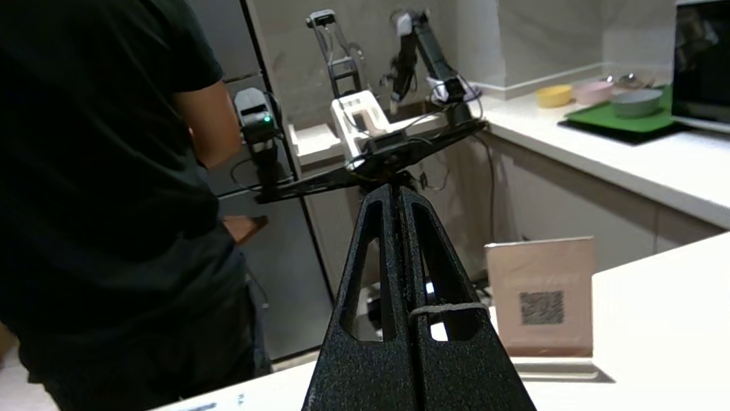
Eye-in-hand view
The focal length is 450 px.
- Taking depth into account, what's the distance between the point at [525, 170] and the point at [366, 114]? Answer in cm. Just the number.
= 52.1
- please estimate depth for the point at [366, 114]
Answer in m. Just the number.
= 1.452
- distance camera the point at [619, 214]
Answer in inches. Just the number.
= 39.3
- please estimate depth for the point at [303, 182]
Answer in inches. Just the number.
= 53.2
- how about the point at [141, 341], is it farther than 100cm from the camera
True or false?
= False
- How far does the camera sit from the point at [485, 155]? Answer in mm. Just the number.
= 1592
